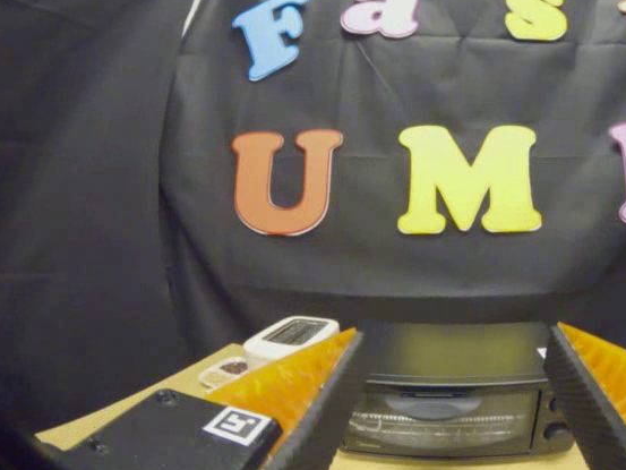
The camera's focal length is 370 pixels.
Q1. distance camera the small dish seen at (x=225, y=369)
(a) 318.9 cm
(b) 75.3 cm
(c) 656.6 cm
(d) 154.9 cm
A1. b

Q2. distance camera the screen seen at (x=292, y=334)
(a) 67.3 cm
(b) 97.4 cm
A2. a

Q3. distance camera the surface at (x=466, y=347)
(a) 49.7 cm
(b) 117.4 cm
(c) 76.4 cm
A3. a

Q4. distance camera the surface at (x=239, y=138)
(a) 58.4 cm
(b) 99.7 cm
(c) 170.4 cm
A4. b

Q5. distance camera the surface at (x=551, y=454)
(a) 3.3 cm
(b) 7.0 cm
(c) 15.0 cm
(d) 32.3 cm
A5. d

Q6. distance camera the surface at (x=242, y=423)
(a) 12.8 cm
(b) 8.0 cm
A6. b

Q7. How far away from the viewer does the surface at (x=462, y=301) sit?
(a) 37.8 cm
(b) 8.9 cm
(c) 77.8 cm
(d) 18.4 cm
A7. c

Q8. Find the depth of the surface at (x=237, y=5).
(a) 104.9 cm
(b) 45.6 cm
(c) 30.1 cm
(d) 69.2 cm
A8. a

